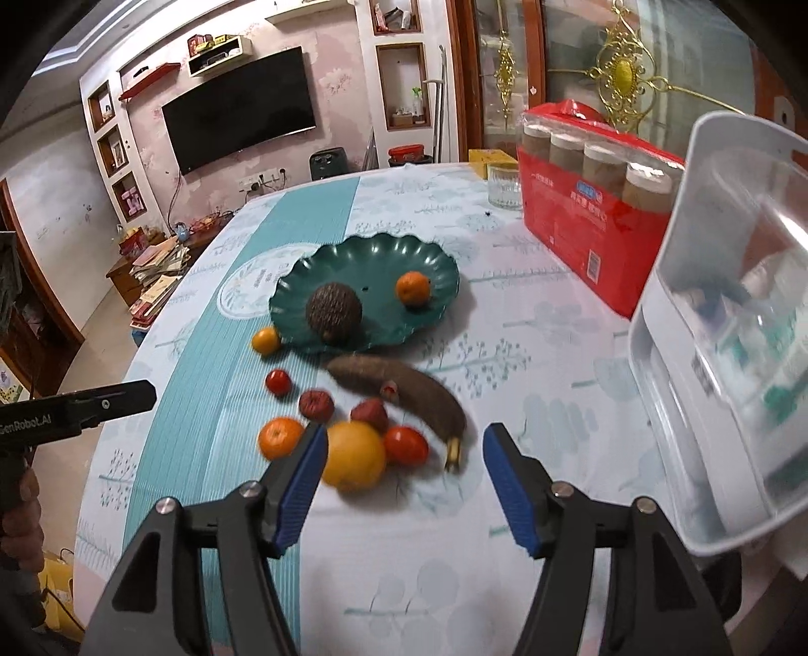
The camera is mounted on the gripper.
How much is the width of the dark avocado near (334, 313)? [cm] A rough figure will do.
Roughly 6 cm
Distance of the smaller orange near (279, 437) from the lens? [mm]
Roughly 227 mm
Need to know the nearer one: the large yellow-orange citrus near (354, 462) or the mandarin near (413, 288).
The large yellow-orange citrus
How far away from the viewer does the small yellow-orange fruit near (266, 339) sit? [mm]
Roughly 324 mm
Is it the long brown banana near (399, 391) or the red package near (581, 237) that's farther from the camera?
The red package
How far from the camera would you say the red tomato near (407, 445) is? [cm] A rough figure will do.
Roughly 22 cm
